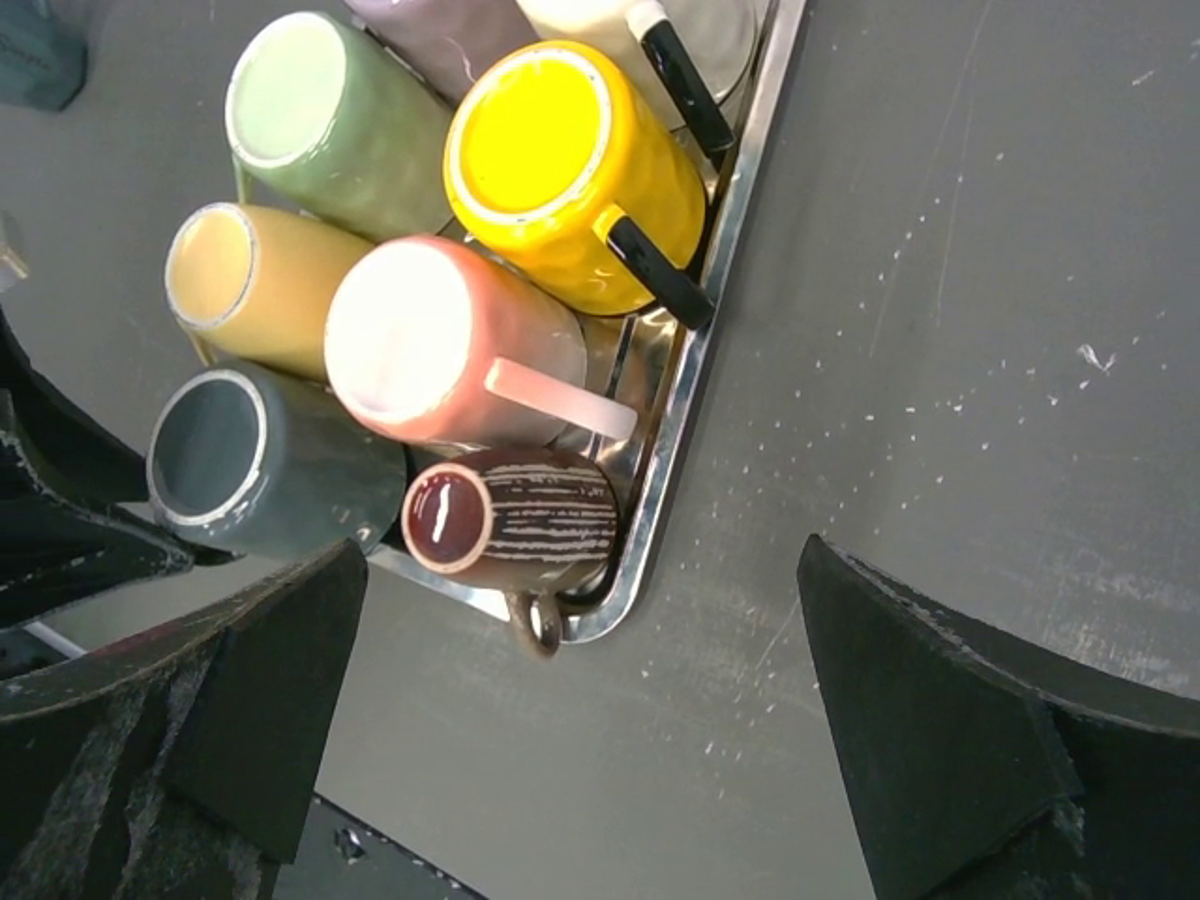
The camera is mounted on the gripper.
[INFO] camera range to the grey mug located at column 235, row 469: 31.2 centimetres.
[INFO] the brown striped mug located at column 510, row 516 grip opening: 5.7 centimetres.
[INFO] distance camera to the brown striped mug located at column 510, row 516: 27.5 centimetres.
